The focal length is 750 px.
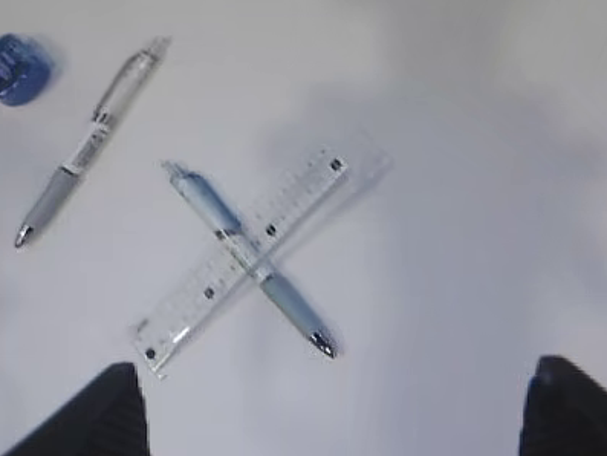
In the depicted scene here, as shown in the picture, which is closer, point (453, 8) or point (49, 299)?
point (453, 8)

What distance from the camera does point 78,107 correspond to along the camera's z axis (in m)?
0.465

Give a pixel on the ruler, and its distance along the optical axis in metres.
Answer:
[305, 192], 0.392 metres

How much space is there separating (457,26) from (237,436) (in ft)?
0.815

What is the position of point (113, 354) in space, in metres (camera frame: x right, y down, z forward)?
(-0.107, 0.071, 0.431)

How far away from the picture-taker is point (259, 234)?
403 mm

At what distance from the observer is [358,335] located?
1.278 ft

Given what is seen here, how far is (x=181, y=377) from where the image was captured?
16.39 inches

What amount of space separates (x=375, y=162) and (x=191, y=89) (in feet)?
0.398

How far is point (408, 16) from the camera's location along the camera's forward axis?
1.342 feet

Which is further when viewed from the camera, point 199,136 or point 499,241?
point 199,136

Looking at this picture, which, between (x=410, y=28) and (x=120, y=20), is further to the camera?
(x=120, y=20)

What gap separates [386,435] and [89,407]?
296 millimetres

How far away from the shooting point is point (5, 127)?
1.571ft

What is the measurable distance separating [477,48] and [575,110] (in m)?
0.061

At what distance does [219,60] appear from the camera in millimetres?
441

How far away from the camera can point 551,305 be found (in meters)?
0.362

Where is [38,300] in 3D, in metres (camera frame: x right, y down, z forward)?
(-0.155, 0.043, 0.451)
